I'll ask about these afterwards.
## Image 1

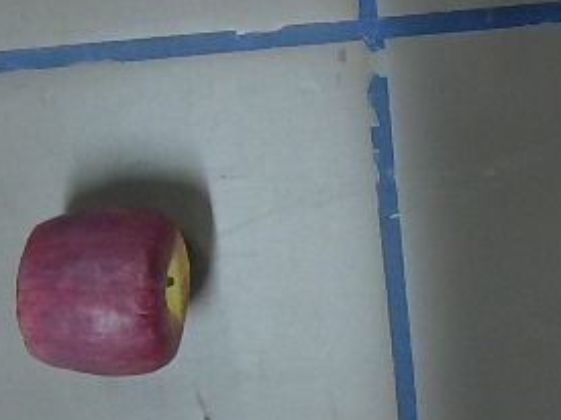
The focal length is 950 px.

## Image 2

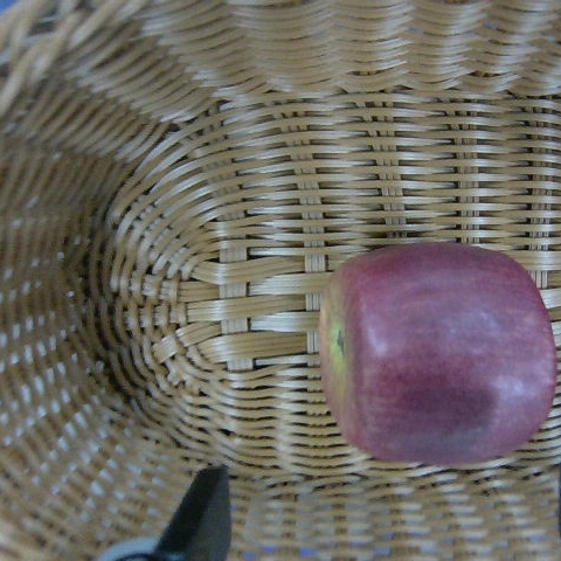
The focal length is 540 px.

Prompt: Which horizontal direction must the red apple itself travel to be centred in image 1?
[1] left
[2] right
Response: [2]

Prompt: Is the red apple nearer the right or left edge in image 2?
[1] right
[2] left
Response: [1]

